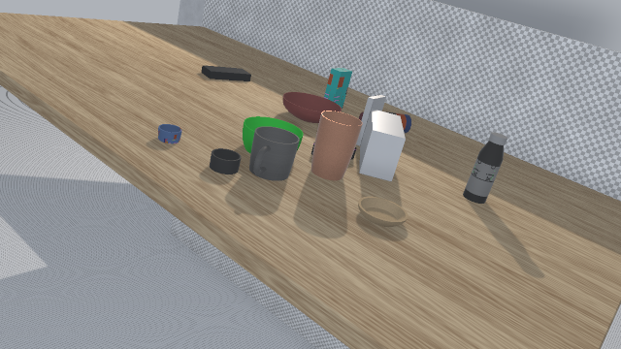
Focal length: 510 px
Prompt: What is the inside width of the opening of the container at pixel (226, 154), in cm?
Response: 4.2

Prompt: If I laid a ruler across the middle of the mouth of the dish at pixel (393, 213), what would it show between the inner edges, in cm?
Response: 7.1

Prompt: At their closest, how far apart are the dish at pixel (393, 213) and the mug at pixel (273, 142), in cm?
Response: 12.5

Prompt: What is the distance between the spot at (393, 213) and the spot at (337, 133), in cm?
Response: 15.9

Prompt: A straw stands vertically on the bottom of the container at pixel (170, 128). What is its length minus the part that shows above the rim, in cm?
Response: 1.7

